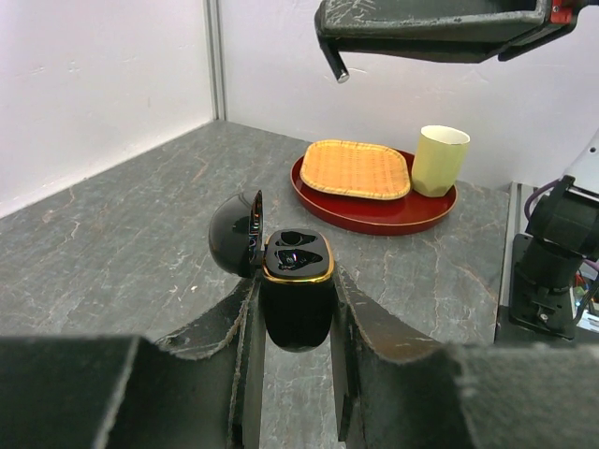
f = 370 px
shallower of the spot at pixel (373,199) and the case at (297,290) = case at (297,290)
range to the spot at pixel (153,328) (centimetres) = 41.0
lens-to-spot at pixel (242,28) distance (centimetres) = 84.2
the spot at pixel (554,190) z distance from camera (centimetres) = 41.9
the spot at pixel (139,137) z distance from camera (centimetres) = 78.6
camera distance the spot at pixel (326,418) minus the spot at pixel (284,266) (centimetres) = 22.1
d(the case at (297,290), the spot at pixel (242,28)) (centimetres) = 88.3
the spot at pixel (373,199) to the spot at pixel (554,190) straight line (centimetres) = 28.2
